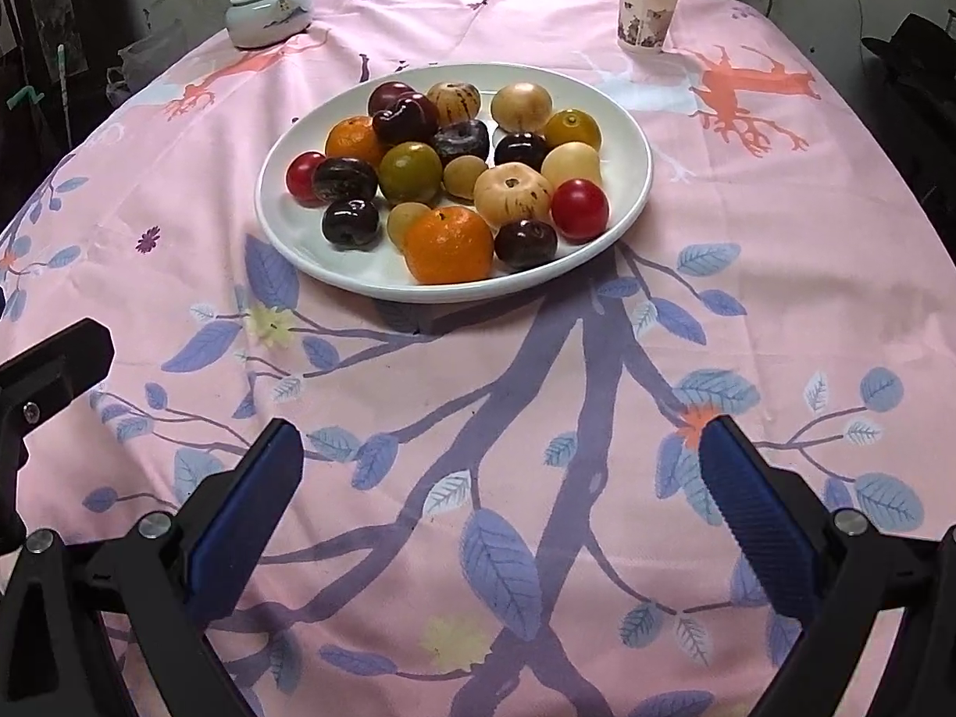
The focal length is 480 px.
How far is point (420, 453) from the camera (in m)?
0.20
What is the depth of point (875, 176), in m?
0.32
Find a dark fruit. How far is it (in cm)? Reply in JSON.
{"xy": [525, 243], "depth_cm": 23.7}
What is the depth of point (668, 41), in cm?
48.8
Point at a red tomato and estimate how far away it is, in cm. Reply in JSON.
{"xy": [581, 207], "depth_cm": 24.8}
